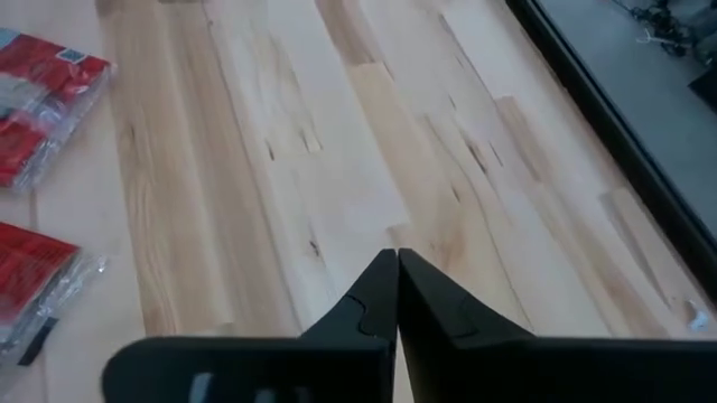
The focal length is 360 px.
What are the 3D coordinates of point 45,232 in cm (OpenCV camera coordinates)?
(-17.6, 1.6, 20.2)

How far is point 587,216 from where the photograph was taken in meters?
0.306

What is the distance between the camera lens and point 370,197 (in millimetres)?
262

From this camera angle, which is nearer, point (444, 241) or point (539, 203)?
point (444, 241)

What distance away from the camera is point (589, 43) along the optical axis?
1.640 meters

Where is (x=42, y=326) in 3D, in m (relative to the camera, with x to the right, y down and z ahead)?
(-0.159, 0.062, 0.180)

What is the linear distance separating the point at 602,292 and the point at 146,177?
13.22 inches

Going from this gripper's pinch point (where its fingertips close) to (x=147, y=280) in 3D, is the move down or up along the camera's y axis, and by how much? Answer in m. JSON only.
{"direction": "down", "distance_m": 0.025}

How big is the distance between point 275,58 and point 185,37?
7.0 cm

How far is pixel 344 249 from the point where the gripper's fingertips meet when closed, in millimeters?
133

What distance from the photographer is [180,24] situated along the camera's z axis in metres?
0.288

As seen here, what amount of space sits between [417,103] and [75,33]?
0.264 meters

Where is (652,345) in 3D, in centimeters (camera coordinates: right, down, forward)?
(2.9, 1.4, 3.5)

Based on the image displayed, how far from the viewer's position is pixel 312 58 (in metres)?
0.306

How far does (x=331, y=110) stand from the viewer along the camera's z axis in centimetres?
28.7

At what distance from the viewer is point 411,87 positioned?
320 mm

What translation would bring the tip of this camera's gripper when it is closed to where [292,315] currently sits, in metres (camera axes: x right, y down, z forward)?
(-0.050, 0.048, 0.106)

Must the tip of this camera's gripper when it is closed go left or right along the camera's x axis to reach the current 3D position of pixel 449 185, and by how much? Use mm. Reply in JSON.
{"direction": "right", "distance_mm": 60}

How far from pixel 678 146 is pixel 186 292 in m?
1.826

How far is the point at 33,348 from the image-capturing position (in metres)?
0.176

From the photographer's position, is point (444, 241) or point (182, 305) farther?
point (444, 241)

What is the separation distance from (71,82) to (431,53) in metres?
0.287

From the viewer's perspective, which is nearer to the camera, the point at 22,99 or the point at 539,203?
the point at 22,99

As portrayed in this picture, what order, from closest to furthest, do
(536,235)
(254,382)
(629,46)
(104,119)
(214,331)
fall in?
1. (254,382)
2. (214,331)
3. (104,119)
4. (536,235)
5. (629,46)

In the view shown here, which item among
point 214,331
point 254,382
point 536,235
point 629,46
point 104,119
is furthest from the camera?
point 629,46

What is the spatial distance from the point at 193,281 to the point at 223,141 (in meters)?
0.098

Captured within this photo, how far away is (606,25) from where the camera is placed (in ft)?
5.679
